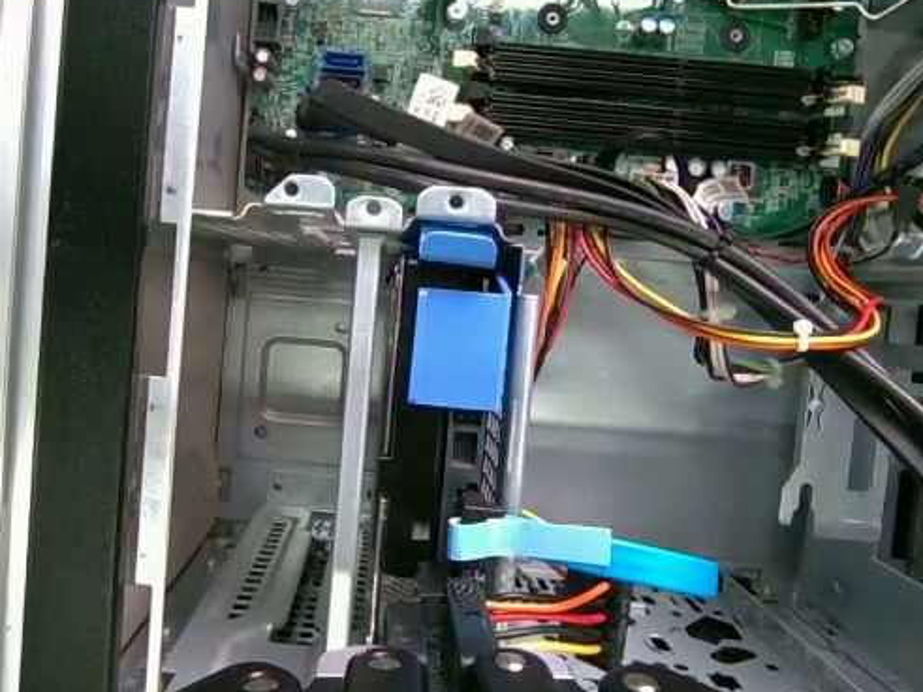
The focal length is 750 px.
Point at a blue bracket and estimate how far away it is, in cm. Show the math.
Location: (585, 550)
Opposite edges: (450, 533), (718, 571)
Size in the image = sqrt((718 - 450)^2 + (571 - 533)^2) = 271 px
Actual size ≈ 6.0 cm
Distance = focal length * actual size / size in the image = 750 * 6.0 / 271 = 16.6 cm
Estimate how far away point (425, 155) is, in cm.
23.5
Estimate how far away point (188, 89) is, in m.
0.152
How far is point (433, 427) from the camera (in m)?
0.168
